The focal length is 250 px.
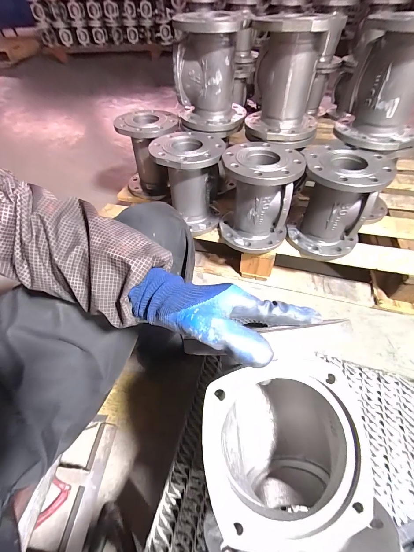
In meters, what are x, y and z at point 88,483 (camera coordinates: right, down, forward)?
(-0.238, 0.416, 0.508)

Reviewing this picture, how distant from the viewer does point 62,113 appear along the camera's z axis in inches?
84.13

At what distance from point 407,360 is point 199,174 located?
2.447ft

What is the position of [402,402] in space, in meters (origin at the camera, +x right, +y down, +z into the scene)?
(0.338, 0.218, 0.438)

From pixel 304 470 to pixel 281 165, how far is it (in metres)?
0.559

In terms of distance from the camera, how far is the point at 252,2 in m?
1.038

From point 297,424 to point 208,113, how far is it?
0.772 m

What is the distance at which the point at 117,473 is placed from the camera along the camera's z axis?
54.1 cm

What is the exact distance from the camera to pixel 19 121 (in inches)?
70.52

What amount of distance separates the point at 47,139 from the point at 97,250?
5.918 feet

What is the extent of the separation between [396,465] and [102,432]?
55.2cm

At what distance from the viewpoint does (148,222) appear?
1.116 ft

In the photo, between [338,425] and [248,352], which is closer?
[248,352]

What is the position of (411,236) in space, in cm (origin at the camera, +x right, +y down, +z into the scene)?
(59.0, -11.4, 73.2)

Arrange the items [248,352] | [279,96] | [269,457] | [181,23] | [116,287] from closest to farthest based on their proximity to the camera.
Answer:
[248,352] → [116,287] → [269,457] → [181,23] → [279,96]

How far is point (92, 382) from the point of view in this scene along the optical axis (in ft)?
1.161

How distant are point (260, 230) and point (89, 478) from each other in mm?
685

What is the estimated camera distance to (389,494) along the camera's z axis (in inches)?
14.31

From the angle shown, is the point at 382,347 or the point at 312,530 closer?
the point at 312,530

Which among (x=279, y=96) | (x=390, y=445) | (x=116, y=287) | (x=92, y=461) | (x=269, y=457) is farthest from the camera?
(x=279, y=96)

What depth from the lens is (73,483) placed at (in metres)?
0.498

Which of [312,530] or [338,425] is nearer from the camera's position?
[312,530]

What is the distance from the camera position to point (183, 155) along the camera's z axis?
2.057 ft
